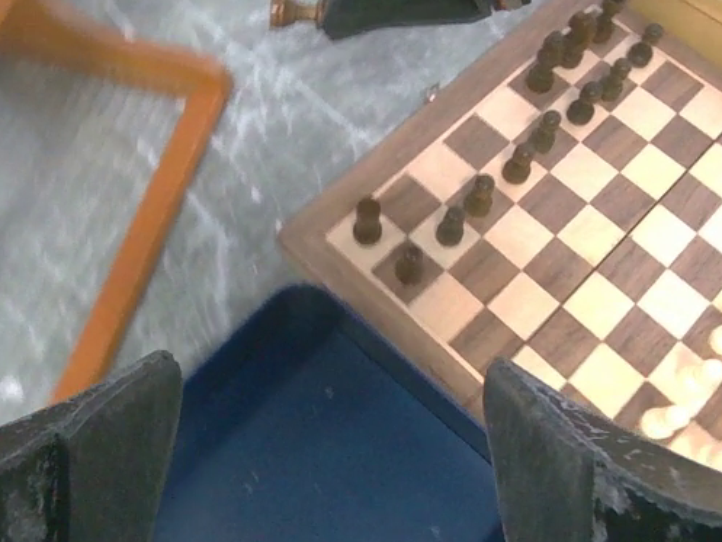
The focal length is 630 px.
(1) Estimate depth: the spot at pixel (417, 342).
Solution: 0.338 m
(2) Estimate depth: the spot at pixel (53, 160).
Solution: 0.405 m
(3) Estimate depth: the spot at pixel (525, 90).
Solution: 0.404 m
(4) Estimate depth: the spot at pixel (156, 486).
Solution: 0.130 m
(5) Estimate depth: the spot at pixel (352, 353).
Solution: 0.358 m
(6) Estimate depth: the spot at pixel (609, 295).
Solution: 0.350 m
